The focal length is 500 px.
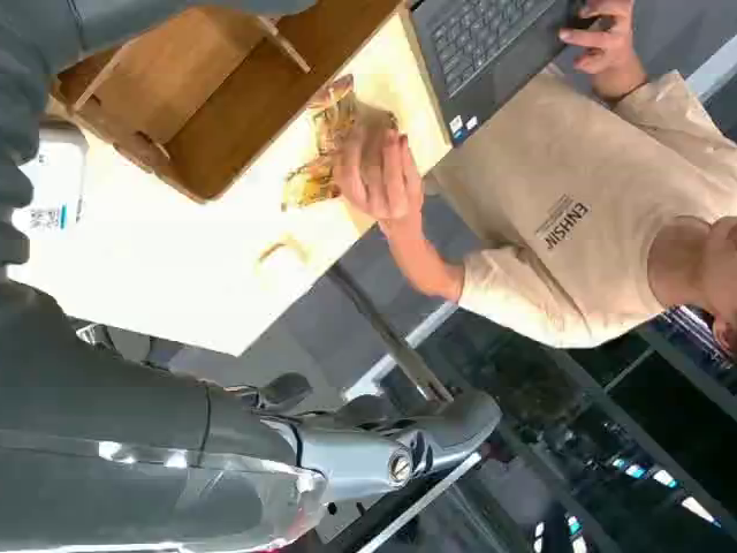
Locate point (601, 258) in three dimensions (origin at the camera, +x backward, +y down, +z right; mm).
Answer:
(-818, -29, 382)

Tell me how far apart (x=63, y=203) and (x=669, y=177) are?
0.83 meters

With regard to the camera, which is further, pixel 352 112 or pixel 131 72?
pixel 352 112

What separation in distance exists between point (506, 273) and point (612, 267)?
171mm

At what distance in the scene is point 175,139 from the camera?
0.34 metres

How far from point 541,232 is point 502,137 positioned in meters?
0.19

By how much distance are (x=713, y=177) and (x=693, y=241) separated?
0.14 m

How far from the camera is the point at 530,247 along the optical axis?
0.87m

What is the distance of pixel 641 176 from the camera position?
805mm

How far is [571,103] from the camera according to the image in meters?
0.88

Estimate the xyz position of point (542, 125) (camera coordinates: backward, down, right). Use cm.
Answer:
(-88.3, -26.8, 30.8)

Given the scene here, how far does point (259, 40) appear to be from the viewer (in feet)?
1.07

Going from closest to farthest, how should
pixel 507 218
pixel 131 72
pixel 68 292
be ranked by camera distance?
pixel 131 72, pixel 68 292, pixel 507 218

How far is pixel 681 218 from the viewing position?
2.551 feet

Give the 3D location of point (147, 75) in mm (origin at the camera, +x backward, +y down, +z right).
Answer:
(-308, -125, -138)

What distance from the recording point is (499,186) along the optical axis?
35.73 inches

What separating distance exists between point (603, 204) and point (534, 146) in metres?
0.16

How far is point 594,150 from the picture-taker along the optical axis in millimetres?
839

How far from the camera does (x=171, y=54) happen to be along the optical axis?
1.007ft

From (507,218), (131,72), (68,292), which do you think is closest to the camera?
(131,72)

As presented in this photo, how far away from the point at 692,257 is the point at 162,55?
75.1 cm

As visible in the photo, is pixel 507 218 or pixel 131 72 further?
pixel 507 218
